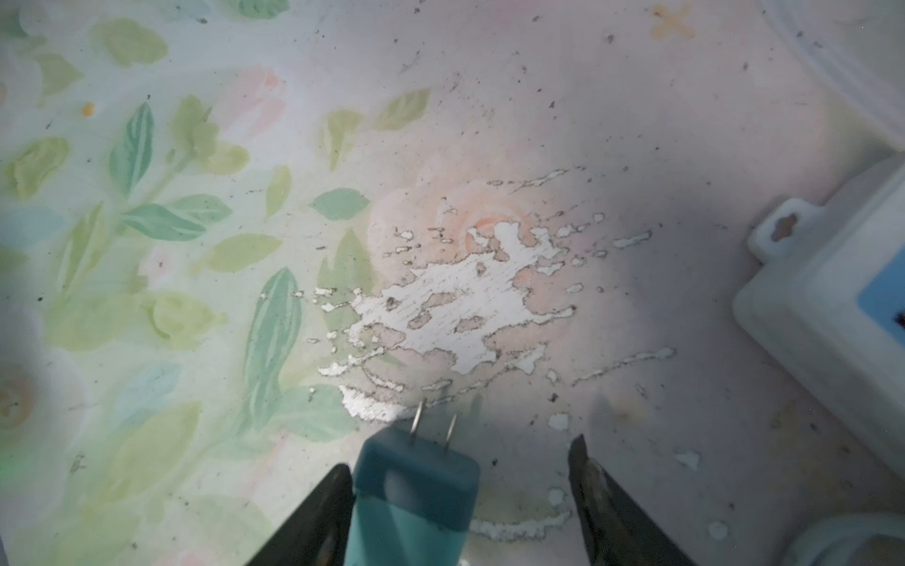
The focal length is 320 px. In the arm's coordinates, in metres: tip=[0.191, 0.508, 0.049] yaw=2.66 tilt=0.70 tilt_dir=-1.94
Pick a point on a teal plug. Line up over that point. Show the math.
Teal plug: pixel (415, 489)
Where the gripper would land: (461, 467)
Offset right in the picture ≈ -0.013 m
Offset up in the picture ≈ -0.005 m
Picture right, in the arm's axes = (cos(yaw), sin(yaw)) = (cos(2.66), sin(2.66)) = (-0.886, 0.463)
Picture up, in the arm's axes = (-sin(yaw), cos(yaw)) = (-0.463, -0.886)
Move = offset right * picture right + offset up * picture up = -0.013 * (-0.886, 0.463) + (-0.005) * (-0.463, -0.886) = (0.014, -0.002) m
Goal = tip + move = (0.191, 0.508) + (0.014, -0.002) = (0.205, 0.506) m
Distance to move = sqrt(0.014^2 + (-0.002)^2) = 0.014 m
Already lined up (within 0.02 m)? 0.014 < 0.02, so yes
